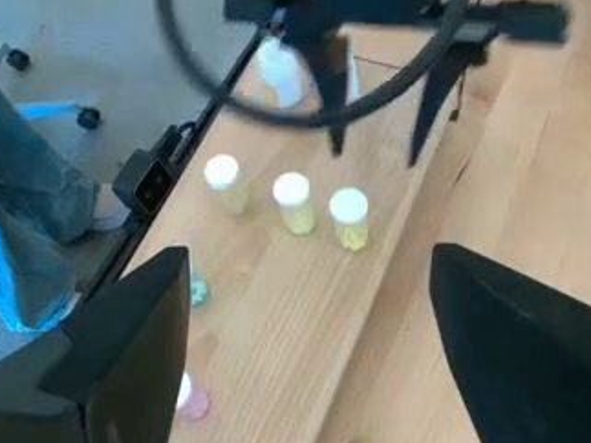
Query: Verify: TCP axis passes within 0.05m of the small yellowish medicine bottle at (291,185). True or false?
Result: False
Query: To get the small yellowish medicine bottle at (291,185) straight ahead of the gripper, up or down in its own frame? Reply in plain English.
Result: To aim directly at the small yellowish medicine bottle at (291,185), the end effector must shift, in its own frame, down.
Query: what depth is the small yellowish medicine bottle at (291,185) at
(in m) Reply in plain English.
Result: The camera is separated from the small yellowish medicine bottle at (291,185) by 0.434m.
